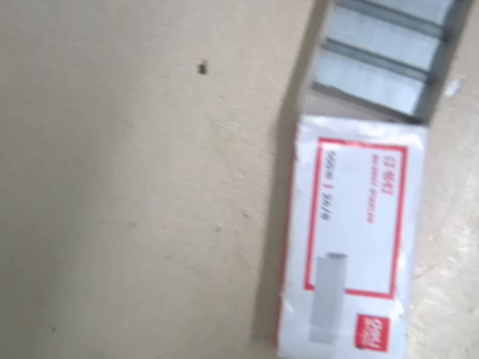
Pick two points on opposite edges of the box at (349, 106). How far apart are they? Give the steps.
Physical span ~ 4.4 cm
Opposite edges: (295, 94), (429, 124)
Span in pixels = sqrt((429 - 295)**2 + (124 - 94)**2) = 137 px
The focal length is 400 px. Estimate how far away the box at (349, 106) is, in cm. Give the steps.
Distance from the camera = focal length * physical span / span in pixels = 400 * 4.4 / 137 = 12.8 cm
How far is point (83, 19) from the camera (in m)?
0.13
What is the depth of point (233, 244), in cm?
13.4
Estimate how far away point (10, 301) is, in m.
0.14
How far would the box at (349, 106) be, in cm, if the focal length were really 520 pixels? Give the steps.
Distance from the camera = focal length * physical span / span in pixels = 520 * 4.4 / 137 = 16.7 cm
